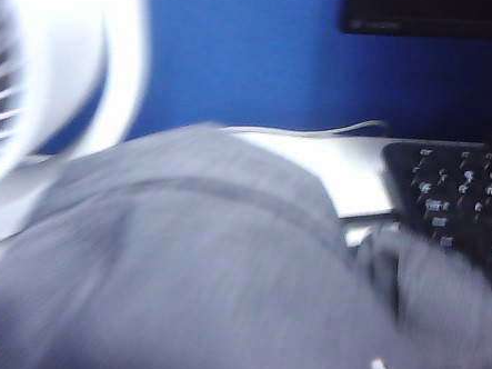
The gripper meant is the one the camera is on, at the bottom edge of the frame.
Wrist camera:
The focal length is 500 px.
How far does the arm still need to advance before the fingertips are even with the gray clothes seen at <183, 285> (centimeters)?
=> Something like 4.6 centimetres.
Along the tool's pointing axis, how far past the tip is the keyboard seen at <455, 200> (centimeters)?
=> Something like 23.4 centimetres.
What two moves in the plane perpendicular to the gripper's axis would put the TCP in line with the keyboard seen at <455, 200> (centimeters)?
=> The gripper should go 16.8 centimetres right and 11.6 centimetres down.
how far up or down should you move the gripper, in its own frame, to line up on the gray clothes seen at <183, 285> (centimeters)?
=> Shift 2.3 centimetres down.
